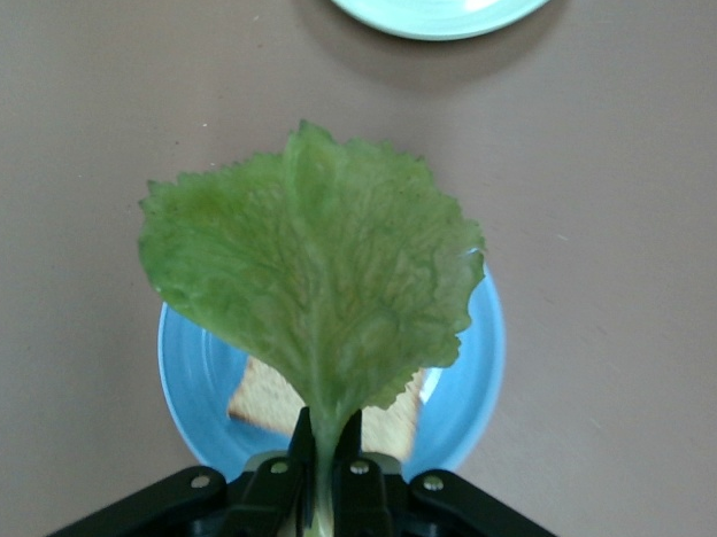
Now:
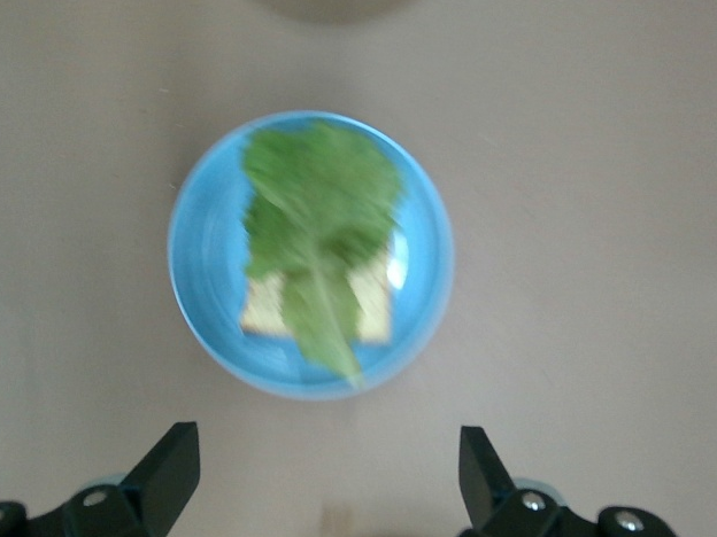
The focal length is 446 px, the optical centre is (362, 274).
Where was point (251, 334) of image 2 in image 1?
[238, 418]
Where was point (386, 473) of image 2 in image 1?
out of view
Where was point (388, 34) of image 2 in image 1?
[467, 100]
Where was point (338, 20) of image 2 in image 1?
[412, 76]
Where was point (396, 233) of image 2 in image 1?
hidden
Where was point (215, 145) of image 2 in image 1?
hidden
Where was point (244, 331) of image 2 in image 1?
[230, 413]
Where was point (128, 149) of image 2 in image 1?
[150, 174]
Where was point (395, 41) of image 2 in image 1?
[473, 109]
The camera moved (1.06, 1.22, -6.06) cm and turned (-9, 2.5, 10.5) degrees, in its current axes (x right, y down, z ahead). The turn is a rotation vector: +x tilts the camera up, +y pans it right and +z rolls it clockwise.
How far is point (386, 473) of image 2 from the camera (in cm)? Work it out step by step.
Same point in image 1: out of view, so can't triangulate
Depth ≈ 35.0 cm
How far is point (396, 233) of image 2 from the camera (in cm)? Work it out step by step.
Same point in image 1: hidden, so can't triangulate
Depth ≈ 32.8 cm
